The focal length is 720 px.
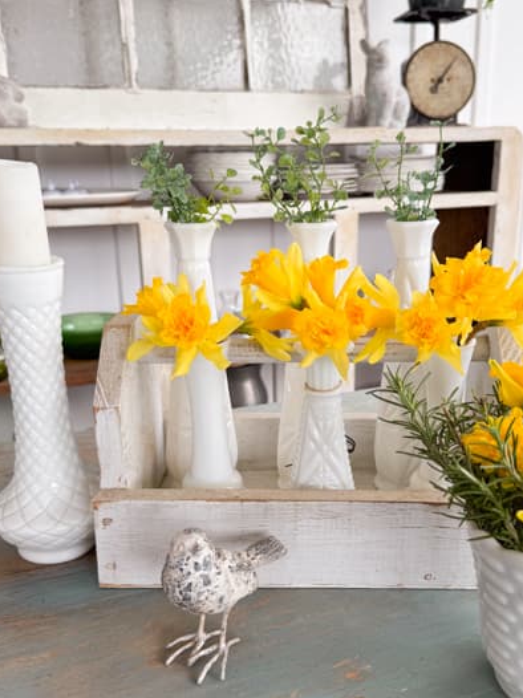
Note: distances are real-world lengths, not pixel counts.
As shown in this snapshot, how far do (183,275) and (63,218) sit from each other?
1035mm

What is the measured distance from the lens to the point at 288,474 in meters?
0.77

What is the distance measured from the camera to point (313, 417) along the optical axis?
2.24 feet

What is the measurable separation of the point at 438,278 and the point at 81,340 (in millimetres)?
1408

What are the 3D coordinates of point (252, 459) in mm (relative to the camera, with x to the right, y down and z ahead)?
(-10, 135, 875)

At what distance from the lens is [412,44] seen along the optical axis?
7.36 feet

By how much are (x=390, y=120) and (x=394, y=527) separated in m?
1.57

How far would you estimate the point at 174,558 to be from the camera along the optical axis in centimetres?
56

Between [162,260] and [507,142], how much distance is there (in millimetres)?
995

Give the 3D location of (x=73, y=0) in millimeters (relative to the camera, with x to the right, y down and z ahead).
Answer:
(-444, -825, 1774)

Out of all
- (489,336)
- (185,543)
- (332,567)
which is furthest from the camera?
(489,336)

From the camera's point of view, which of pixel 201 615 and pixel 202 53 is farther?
pixel 202 53

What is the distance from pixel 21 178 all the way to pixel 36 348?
0.16m

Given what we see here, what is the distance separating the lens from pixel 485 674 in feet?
1.81

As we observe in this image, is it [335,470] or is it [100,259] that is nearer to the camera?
[335,470]

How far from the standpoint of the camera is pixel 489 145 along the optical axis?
2.05m

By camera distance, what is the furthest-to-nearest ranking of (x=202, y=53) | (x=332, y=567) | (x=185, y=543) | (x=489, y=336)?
(x=202, y=53) → (x=489, y=336) → (x=332, y=567) → (x=185, y=543)

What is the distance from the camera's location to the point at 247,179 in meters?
1.76

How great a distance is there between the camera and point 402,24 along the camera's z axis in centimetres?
223

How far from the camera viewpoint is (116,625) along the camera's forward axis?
62cm

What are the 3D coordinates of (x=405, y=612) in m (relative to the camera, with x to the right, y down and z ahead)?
(0.13, 0.23, 0.63)

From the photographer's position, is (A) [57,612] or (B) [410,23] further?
(B) [410,23]

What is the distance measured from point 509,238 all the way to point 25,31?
4.47 feet
